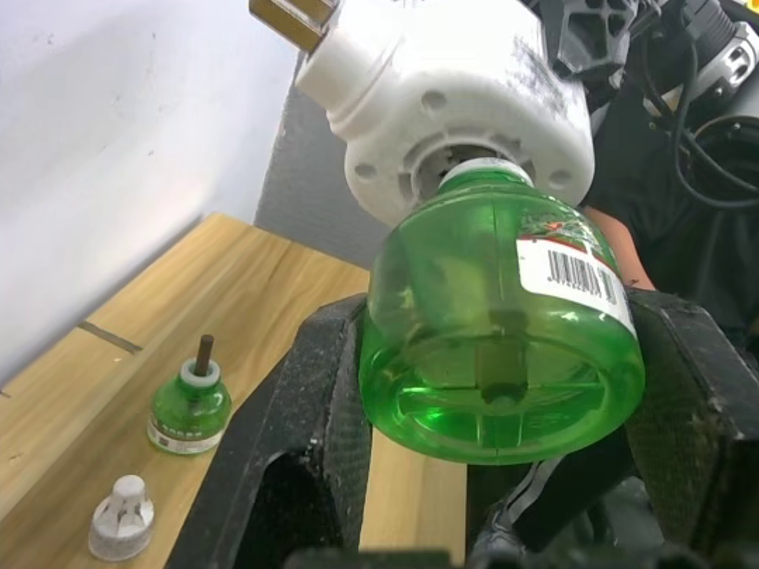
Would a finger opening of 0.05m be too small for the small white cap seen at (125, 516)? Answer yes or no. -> No
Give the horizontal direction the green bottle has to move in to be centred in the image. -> Right
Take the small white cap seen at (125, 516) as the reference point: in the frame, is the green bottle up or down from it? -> Up
